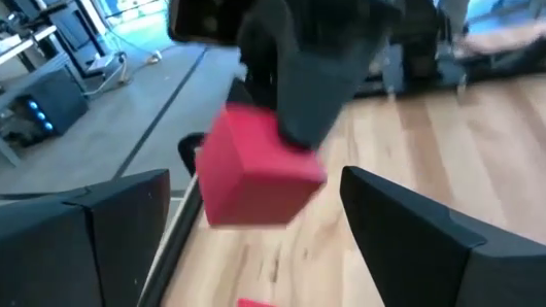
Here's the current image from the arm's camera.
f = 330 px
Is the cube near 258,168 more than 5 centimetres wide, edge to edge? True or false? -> False.
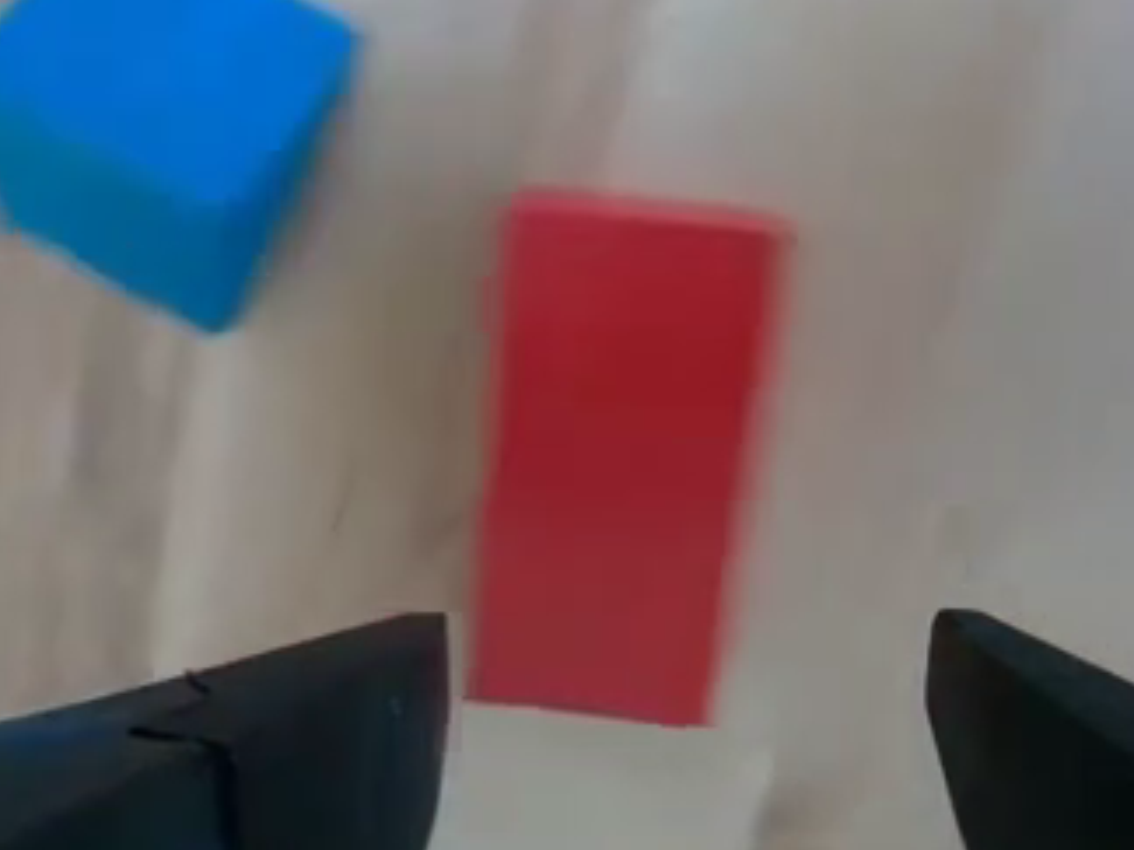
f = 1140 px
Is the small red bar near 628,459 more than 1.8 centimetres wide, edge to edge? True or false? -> True.
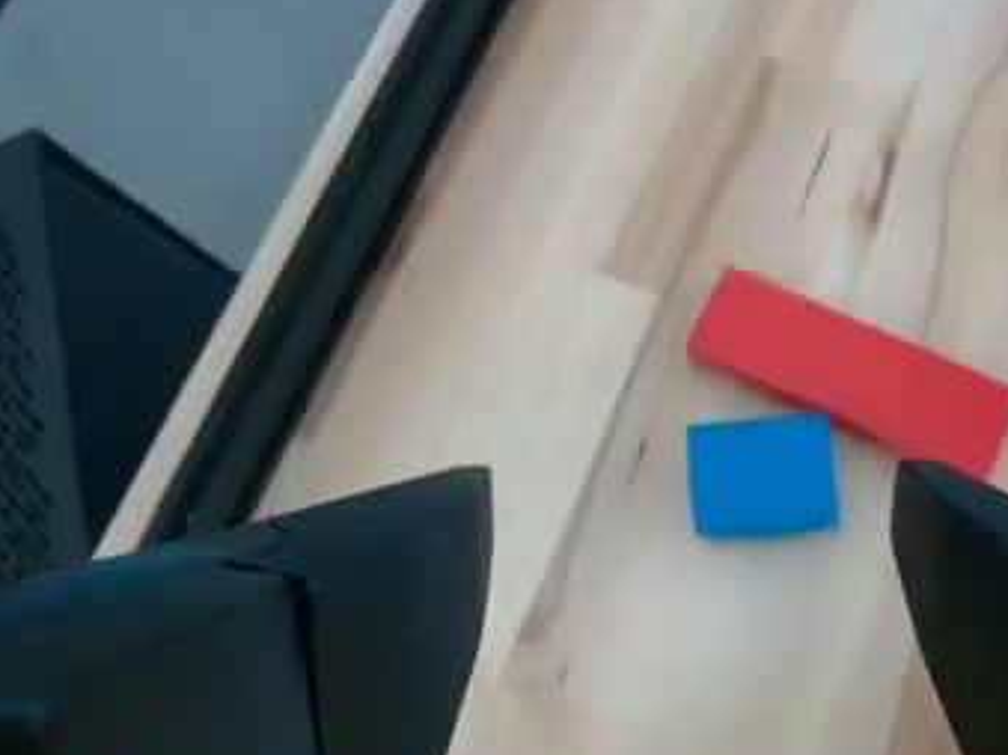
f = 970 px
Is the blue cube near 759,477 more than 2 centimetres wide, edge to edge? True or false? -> True.
